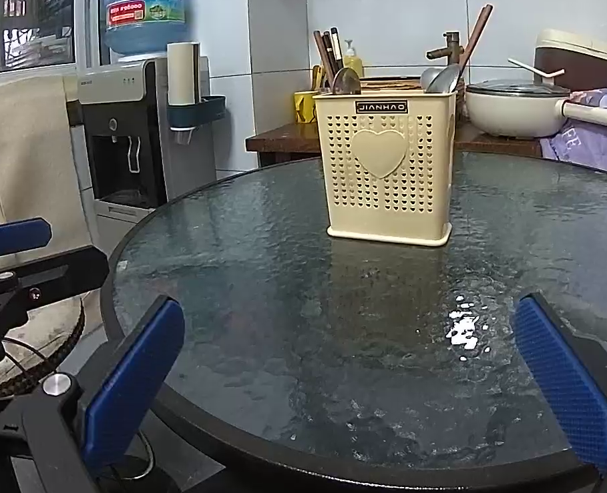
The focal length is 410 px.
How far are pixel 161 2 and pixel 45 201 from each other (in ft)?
2.22

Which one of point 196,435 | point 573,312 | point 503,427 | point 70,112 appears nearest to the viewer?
point 503,427

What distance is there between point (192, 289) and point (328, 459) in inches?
8.92

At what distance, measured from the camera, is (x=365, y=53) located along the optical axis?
4.360ft

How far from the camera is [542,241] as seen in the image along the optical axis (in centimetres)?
39.0

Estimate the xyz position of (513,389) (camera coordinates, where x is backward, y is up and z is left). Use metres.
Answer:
(-0.218, -0.092, -0.123)

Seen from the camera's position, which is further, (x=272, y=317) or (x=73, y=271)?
(x=272, y=317)

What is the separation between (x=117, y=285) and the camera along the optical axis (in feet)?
1.27

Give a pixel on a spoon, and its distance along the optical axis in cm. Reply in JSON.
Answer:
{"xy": [447, 77], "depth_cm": 37.5}

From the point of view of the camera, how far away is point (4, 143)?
900mm

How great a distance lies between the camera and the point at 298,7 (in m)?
1.28

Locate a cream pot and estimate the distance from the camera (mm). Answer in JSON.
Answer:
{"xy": [515, 110], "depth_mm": 819}

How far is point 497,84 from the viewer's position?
2.966ft

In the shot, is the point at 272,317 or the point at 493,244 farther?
the point at 493,244

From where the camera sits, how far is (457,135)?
95.6cm

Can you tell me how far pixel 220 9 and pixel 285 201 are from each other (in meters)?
0.83

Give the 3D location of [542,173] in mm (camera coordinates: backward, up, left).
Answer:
(-615, 114, -410)

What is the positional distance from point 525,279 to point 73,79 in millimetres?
1286

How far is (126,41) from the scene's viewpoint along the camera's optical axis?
3.282 ft
